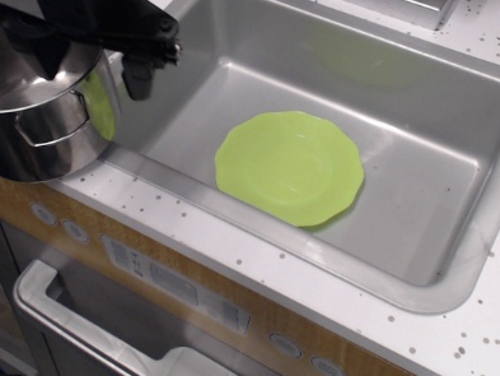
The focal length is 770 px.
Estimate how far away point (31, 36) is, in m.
0.400
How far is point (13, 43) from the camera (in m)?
0.406
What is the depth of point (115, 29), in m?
0.376
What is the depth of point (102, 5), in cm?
37.8
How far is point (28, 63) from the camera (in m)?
0.424
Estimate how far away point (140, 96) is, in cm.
42.1
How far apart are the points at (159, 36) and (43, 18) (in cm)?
5.8
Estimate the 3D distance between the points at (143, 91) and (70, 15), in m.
0.065
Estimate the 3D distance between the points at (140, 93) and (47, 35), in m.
0.061
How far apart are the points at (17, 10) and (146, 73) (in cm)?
7.4
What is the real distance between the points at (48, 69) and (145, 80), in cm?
7.0
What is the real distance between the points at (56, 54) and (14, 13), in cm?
5.2
